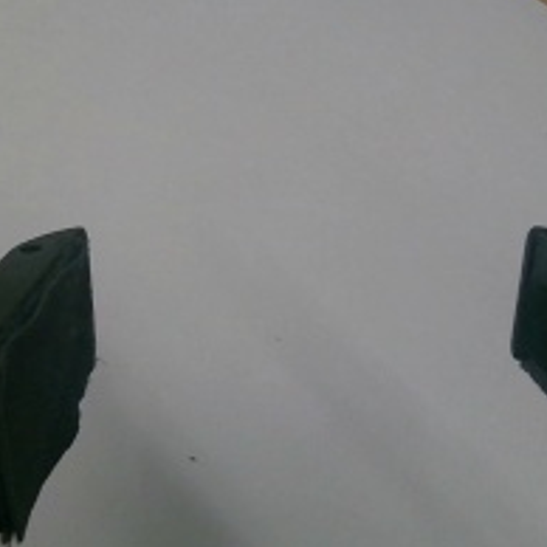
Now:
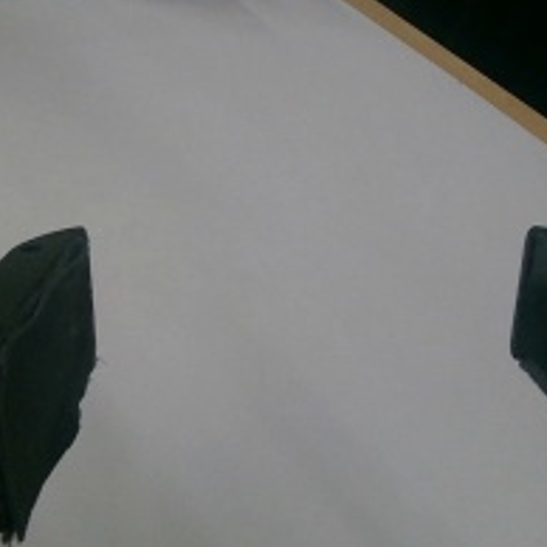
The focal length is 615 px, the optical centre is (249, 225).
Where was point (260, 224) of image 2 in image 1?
[251, 50]
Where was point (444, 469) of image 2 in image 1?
[440, 258]
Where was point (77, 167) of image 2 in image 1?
out of view
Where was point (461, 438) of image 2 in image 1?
[455, 234]
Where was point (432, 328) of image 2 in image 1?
[426, 145]
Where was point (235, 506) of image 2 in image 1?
[240, 279]
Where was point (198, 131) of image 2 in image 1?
out of view
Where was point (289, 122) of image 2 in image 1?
out of view
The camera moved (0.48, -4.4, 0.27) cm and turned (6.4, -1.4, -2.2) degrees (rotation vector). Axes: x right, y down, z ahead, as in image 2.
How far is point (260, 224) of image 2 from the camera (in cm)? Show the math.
Same point in image 1: (251, 50)
Lens distortion: small
With the camera's turn undone = (251, 50) rotated by (-6.4, 1.4, 2.2) degrees = (271, 123)
Disparity in y = 123 - 224 = -101 px
Pixels from centre = 123 - 225 = -102 px
Depth = (focal length · move down - pixels from centre · move ahead) / disparity = (615 · (-4.4) - (-102) · 0.27) / (-101) = (-2706 - (-27.54)) / (-101) = -2678.46 / (-101) = 26.5 cm
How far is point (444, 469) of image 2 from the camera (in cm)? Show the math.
Same point in image 1: (440, 258)
Lens distortion: small
With the camera's turn undone = (440, 258) rotated by (-6.4, 1.4, 2.2) degrees = (456, 336)
Disparity in y = 336 - 469 = -133 px
Pixels from centre = 336 - 225 = 111 px
Depth = (focal length · move down - pixels from centre · move ahead) / disparity = (615 · (-4.4) - 111 · 0.27) / (-133) = (-2706 - 29.97) / (-133) = -2735.97 / (-133) = 20.6 cm
